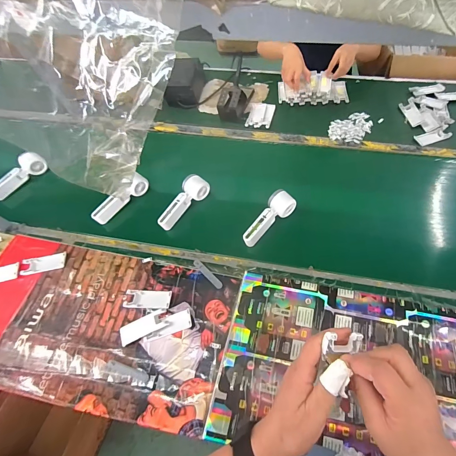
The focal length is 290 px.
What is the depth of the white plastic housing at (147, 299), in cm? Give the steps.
Edge pixels: (124, 299), (170, 301)
True size ≈ 10.6 cm
Apparent size = √((170 − 124)² + (301 − 299)²) = 46 px
Depth = focal length × true size / apparent size = 290 × 10.6 / 46 = 66.8 cm
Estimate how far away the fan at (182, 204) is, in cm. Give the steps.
Edge pixels: (158, 225), (204, 179)
True size ≈ 17.5 cm
Apparent size = √((204 − 158)² + (225 − 179)²) = 65 px
Depth = focal length × true size / apparent size = 290 × 17.5 / 65 = 78.1 cm
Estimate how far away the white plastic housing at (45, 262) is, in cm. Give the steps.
Edge pixels: (19, 269), (66, 259)
True size ≈ 11.8 cm
Apparent size = √((66 − 19)² + (269 − 259)²) = 48 px
Depth = focal length × true size / apparent size = 290 × 11.8 / 48 = 71.3 cm
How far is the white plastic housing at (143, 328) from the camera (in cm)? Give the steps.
Edge pixels: (119, 336), (167, 312)
True size ≈ 11.5 cm
Apparent size = √((167 − 119)² + (336 − 312)²) = 54 px
Depth = focal length × true size / apparent size = 290 × 11.5 / 54 = 61.8 cm
